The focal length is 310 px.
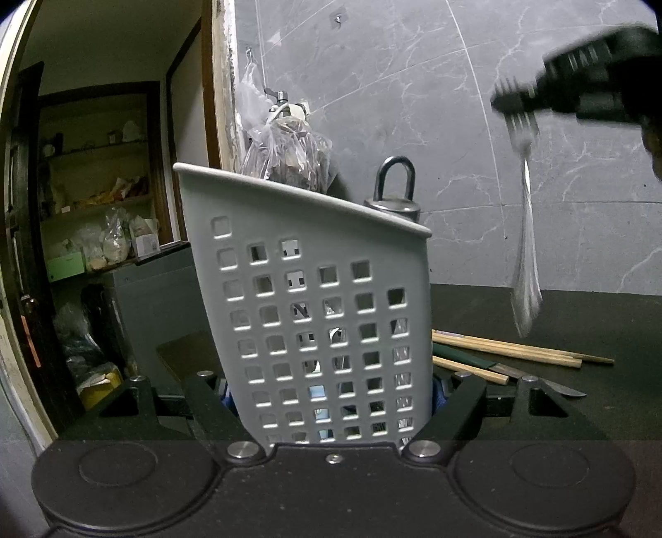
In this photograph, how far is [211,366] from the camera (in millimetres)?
355

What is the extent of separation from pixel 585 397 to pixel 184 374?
412 mm

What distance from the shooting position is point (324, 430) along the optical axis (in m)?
0.10

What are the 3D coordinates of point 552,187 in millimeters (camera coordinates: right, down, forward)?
(345, -156, 380)

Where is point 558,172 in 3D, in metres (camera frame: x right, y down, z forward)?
(0.351, -0.178, 0.365)

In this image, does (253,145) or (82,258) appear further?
(82,258)

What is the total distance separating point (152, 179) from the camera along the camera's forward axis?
1599 millimetres

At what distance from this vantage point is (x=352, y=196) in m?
0.68

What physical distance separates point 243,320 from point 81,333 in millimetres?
1690

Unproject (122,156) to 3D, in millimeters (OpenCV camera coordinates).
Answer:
(-1311, -807, 1457)

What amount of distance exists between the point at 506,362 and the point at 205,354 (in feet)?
1.21

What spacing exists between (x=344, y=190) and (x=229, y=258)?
643mm

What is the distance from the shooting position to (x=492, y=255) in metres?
0.49

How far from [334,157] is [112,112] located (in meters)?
1.76

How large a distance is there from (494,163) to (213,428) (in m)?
0.54

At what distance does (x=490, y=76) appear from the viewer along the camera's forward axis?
385 mm

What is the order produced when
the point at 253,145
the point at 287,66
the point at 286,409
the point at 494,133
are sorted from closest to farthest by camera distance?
the point at 286,409 → the point at 494,133 → the point at 253,145 → the point at 287,66

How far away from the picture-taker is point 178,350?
0.42 m

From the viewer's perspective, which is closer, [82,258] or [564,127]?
[564,127]

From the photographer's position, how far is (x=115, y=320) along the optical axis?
0.97 m

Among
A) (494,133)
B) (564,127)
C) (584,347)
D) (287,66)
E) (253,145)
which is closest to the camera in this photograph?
(584,347)

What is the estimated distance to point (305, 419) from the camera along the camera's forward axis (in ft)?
0.32

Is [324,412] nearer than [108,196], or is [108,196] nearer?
[324,412]
